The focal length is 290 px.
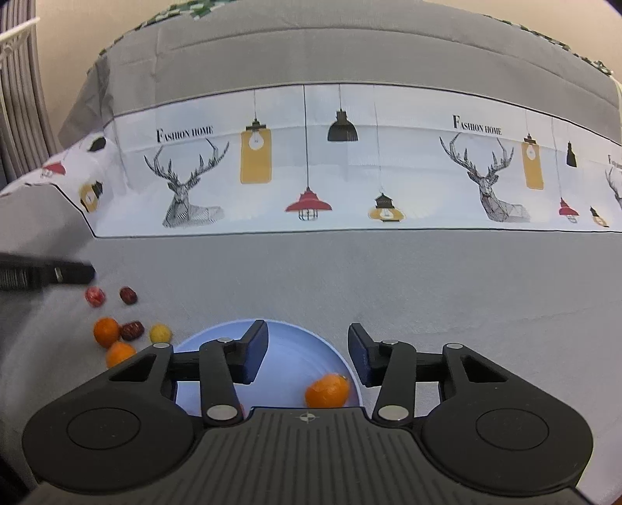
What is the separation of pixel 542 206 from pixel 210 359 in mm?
705

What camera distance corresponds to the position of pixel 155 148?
53.2 cm

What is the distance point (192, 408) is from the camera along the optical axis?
234 millimetres

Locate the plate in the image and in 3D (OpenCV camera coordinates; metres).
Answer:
(296, 361), at (-0.011, 0.102, 0.281)

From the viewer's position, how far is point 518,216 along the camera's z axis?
1.570ft

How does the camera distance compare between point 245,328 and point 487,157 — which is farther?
point 487,157

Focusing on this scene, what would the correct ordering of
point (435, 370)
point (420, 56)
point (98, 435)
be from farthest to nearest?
point (420, 56), point (435, 370), point (98, 435)

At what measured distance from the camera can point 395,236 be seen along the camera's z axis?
0.45 meters

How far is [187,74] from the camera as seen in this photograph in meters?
0.48

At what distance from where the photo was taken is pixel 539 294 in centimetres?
32.5

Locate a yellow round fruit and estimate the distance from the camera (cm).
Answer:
[160, 332], 30.1 cm

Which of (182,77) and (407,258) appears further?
(182,77)

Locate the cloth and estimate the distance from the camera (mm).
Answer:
[428, 280], 367 mm

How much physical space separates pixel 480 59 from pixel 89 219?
0.88 meters

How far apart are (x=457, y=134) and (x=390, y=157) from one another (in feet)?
0.53

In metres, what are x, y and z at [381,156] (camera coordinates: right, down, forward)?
(0.141, -0.197, 0.517)

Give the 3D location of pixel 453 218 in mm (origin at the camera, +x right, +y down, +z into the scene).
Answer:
(267, -76, 483)

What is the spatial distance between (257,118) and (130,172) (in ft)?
1.02

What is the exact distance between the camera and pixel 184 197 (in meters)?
0.54

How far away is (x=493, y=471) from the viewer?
3.4cm
